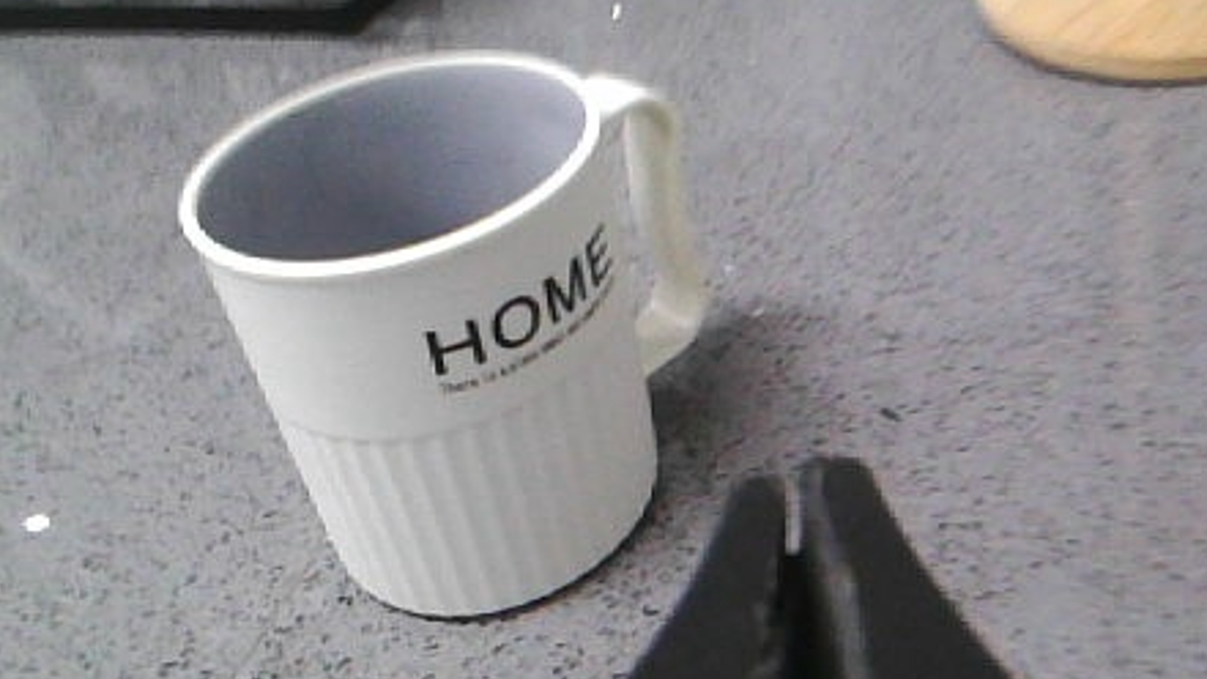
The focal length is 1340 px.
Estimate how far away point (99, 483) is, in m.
0.340
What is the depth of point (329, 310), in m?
0.241
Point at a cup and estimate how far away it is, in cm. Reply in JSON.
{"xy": [491, 390], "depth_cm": 26.0}
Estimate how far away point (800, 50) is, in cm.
50.4
